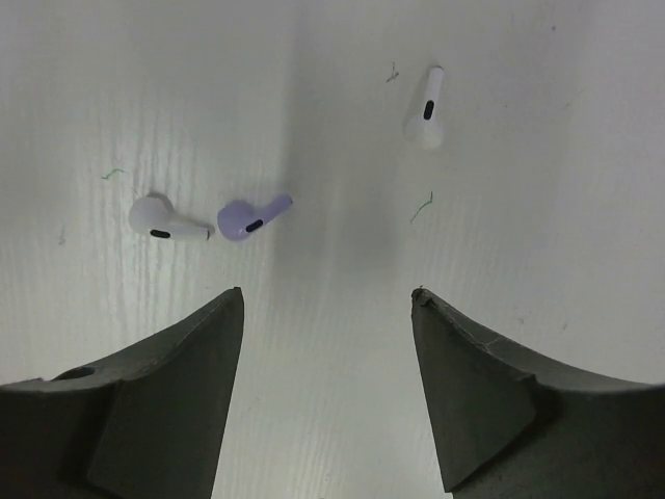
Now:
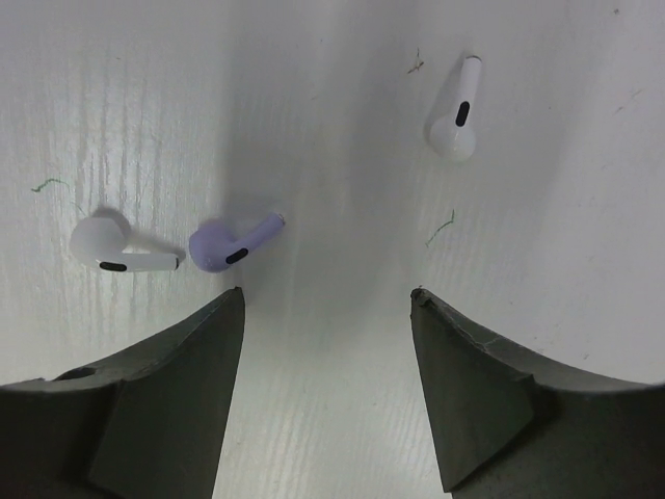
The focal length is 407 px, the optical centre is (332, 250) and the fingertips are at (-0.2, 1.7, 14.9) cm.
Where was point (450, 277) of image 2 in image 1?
[433, 249]
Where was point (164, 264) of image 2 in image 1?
[198, 235]
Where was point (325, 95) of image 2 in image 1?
[323, 100]
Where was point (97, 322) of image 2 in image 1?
[145, 285]
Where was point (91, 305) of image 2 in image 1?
[141, 270]
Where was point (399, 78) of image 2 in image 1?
[380, 86]
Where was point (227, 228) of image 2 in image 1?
[247, 205]
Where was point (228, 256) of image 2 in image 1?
[247, 225]
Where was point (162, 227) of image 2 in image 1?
[197, 206]
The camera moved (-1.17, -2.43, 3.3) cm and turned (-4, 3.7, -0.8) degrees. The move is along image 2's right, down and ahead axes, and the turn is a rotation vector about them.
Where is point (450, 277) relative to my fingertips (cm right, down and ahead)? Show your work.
In image 1: (433, 249)
Lens distortion: small
Corrected for the turn = (433, 249) rotated by (4, -3.7, 0.8) degrees = (406, 222)
Parallax in y = 222 − 277 = -55 px
Pixels from centre = 222 − 250 = -28 px
Depth = (focal length × move down − pixels from centre × move ahead) ÷ parallax = (407 × (-2.43) − (-28) × 3.3) ÷ (-55) = (-989.01 − (-92.4)) ÷ (-55) = -896.61 ÷ (-55) = 16.3 cm
Right of the camera = (x − centre x) × depth ÷ focal length = (450 − 332) × 16.3 ÷ 407 = 4.7 cm
Down from the camera = (y − centre y) × depth ÷ focal length = (277 − 250) × 16.3 ÷ 407 = 1.1 cm
Offset = (right, down, depth) − fingertips = (4.7, 1.1, 16.3) − (-0.2, 1.7, 14.9) = (4.9, -0.6, 1.4) cm
Between the fingers? maybe
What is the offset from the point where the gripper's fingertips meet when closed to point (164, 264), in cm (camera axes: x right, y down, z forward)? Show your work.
In image 1: (198, 235)
Lens distortion: small
Corrected for the turn = (198, 235) rotated by (4, -3.7, 0.8) degrees = (168, 204)
Parallax in y = 204 − 264 = -60 px
Pixels from centre = 204 − 250 = -46 px
Depth = (focal length × move down − pixels from centre × move ahead) ÷ parallax = (407 × (-2.43) − (-46) × 3.3) ÷ (-60) = (-989.01 − (-151.8)) ÷ (-60) = -837.21 ÷ (-60) = 14.0 cm
Right of the camera = (x − centre x) × depth ÷ focal length = (164 − 332) × 14.0 ÷ 407 = -5.8 cm
Down from the camera = (y − centre y) × depth ÷ focal length = (264 − 250) × 14.0 ÷ 407 = 0.5 cm
Offset = (right, down, depth) − fingertips = (-5.8, 0.5, 14.0) − (-0.2, 1.7, 14.9) = (-5.6, -1.2, -0.9) cm
Between the fingers? no
